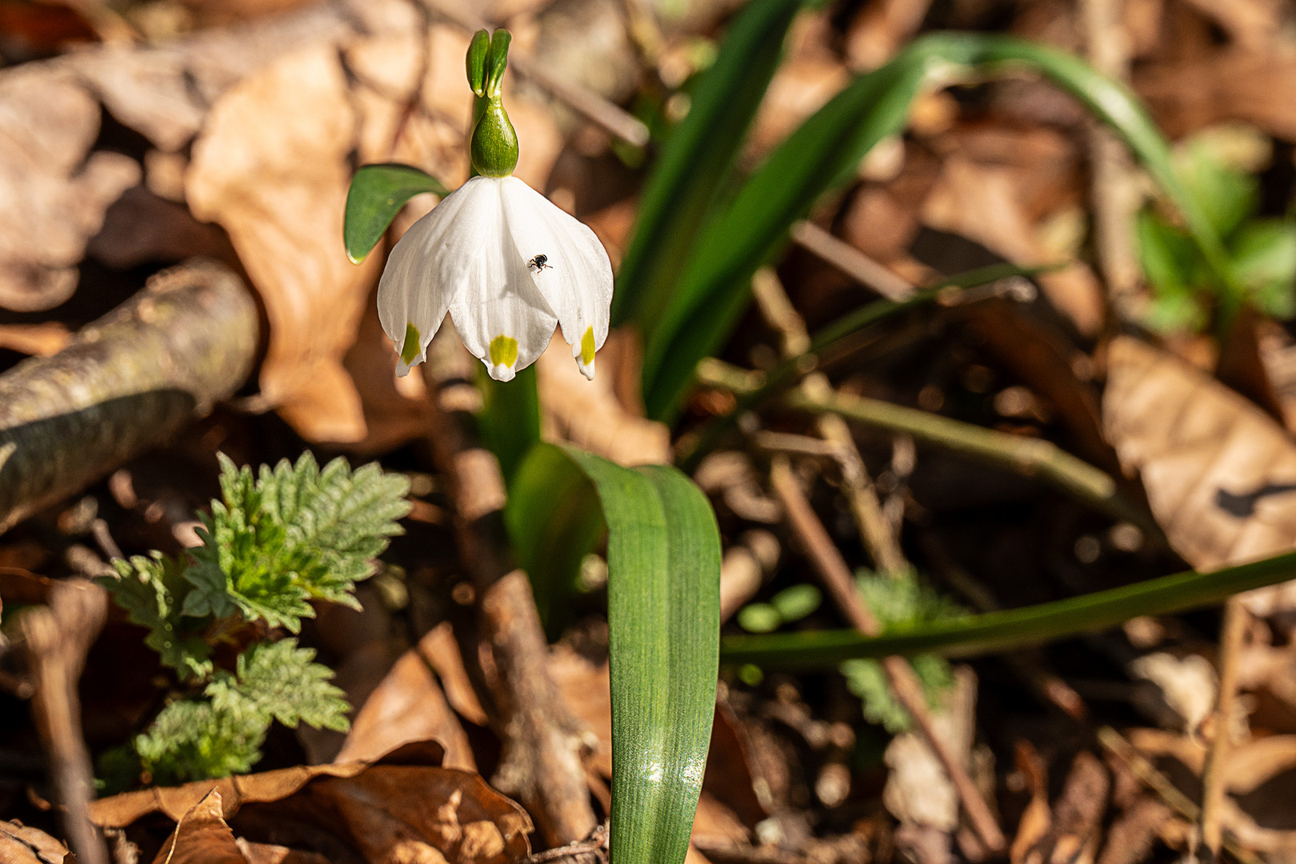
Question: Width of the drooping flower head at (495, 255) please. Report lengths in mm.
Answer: approximately 23 millimetres

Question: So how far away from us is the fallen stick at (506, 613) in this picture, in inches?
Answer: approximately 6 inches

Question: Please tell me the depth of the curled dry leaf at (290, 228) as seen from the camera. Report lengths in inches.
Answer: approximately 8 inches

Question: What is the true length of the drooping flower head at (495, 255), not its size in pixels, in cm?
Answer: approximately 4 centimetres

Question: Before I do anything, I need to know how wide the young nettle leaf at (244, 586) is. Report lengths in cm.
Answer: approximately 3 centimetres

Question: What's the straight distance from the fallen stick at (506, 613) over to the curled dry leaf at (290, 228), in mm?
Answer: approximately 76 millimetres

